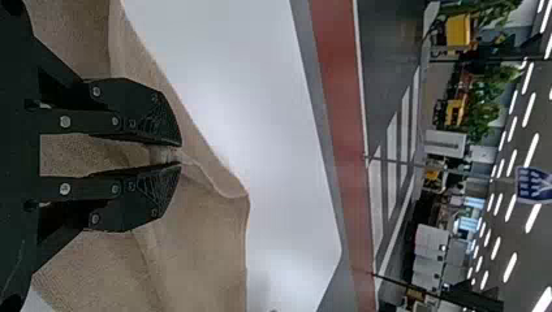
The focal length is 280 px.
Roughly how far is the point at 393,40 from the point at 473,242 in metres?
8.01

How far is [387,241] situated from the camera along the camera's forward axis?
5816 mm

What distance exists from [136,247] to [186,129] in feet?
0.45

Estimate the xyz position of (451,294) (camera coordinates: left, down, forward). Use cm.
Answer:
(-271.2, 217.0, 432.6)

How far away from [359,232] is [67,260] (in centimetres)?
418.4

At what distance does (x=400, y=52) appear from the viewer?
432.6 cm

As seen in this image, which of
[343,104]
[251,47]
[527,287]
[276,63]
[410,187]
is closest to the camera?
[251,47]

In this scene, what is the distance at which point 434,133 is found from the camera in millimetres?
6988

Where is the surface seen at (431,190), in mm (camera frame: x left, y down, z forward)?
(-4709, 1082, 8493)

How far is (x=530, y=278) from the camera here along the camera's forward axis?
5.58 metres

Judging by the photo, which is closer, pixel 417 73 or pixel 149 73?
pixel 149 73

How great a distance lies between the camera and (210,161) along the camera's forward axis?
0.36 meters

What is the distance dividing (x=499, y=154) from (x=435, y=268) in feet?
16.48

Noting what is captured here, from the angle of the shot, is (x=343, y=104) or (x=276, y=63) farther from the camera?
(x=343, y=104)

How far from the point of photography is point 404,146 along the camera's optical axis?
5.71 metres

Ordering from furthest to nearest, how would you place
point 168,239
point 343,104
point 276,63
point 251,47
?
point 343,104 > point 276,63 > point 251,47 > point 168,239

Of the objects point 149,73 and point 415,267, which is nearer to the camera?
point 149,73

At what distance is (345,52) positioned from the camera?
2671mm

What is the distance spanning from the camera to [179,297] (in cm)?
34.1

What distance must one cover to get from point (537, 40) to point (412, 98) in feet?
7.70

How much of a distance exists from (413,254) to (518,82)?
689.0 centimetres

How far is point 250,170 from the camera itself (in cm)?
44.2

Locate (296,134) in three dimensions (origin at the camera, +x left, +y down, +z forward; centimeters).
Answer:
(-3.8, -3.9, 53.8)
